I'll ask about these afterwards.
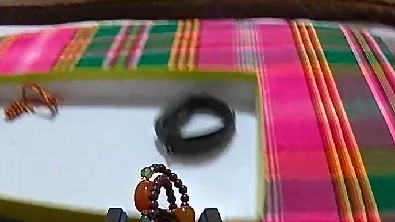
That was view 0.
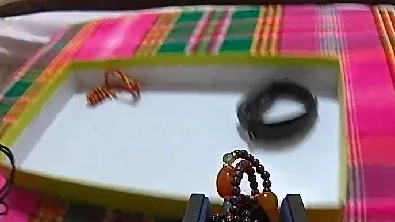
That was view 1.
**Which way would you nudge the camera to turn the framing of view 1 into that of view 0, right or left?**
right

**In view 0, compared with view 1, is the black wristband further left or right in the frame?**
left

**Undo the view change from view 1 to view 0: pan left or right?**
left

